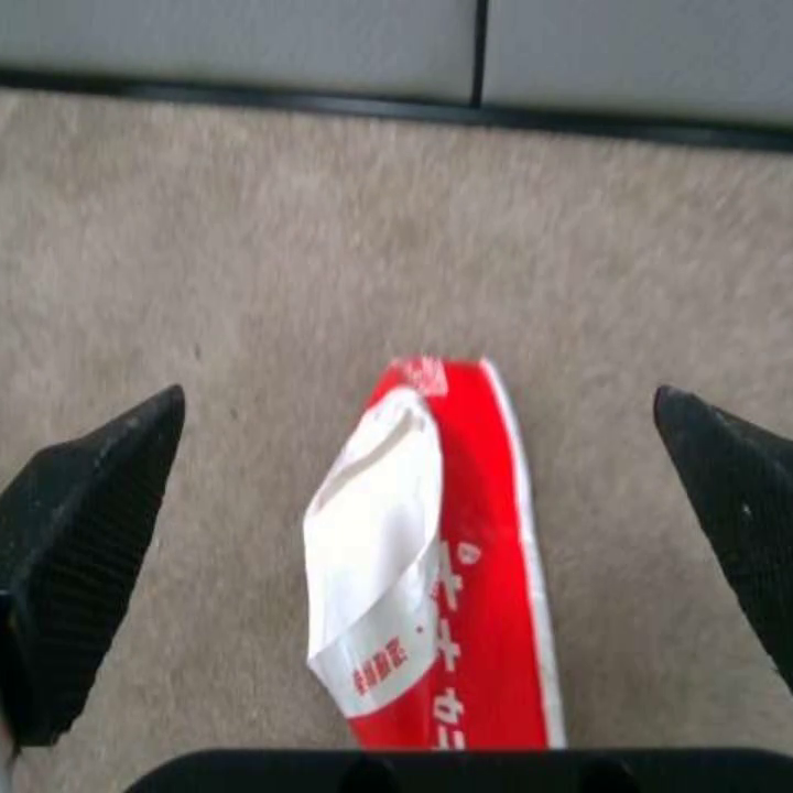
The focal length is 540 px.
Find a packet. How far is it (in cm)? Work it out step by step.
Location: (468, 573)
Edges: (306, 575), (537, 546)
Apparent size = √((537 - 306)² + (575 - 546)²) = 233 px
Physical size ≈ 9.3 cm
Depth = focal length · physical size / apparent size = 540 · 9.3 / 233 = 21.6 cm
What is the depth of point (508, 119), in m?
0.33
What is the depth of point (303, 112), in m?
0.36
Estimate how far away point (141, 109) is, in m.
0.39
